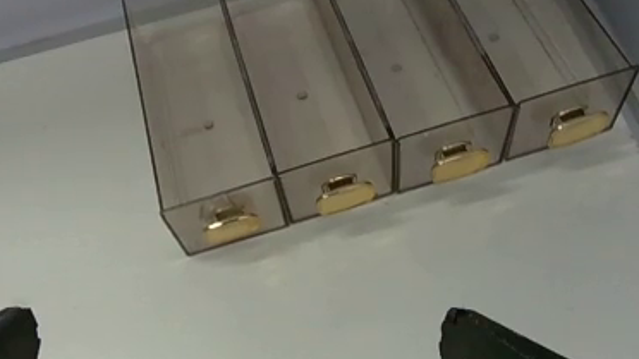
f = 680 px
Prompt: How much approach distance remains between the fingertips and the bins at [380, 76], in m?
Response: 0.362

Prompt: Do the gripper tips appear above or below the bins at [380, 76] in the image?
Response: below

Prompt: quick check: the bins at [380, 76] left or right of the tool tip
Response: right

